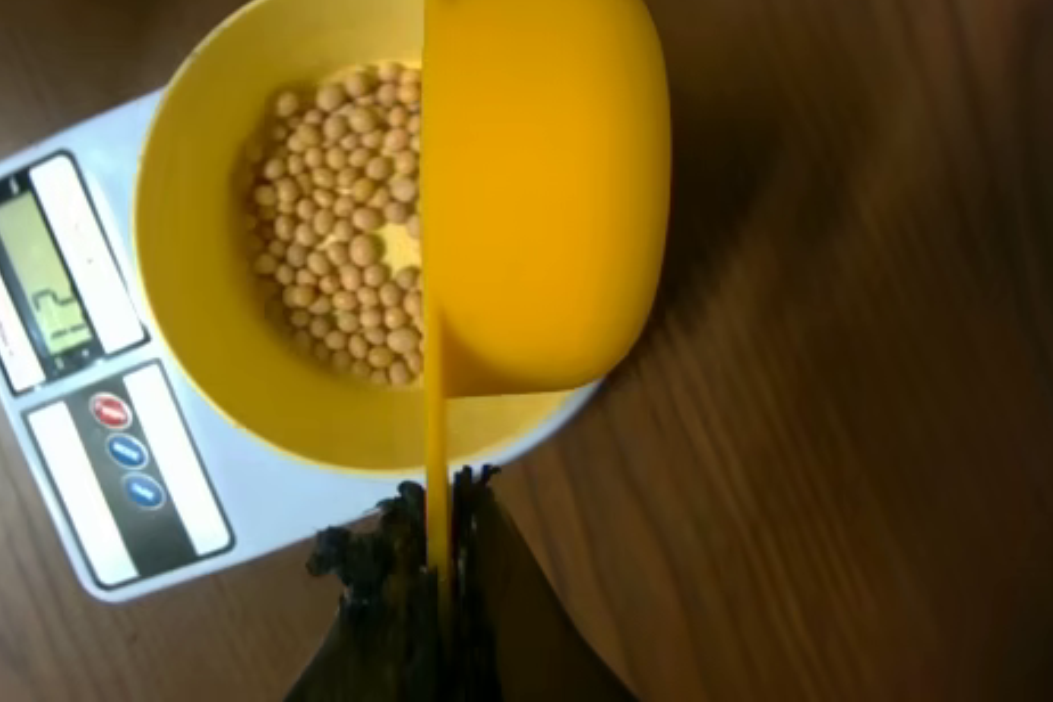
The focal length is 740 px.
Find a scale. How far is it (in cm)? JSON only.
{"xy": [178, 498], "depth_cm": 24.4}
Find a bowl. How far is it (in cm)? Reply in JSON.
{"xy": [333, 21], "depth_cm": 18.4}
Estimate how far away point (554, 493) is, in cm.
25.9
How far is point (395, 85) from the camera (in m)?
0.204
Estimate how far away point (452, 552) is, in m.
0.080
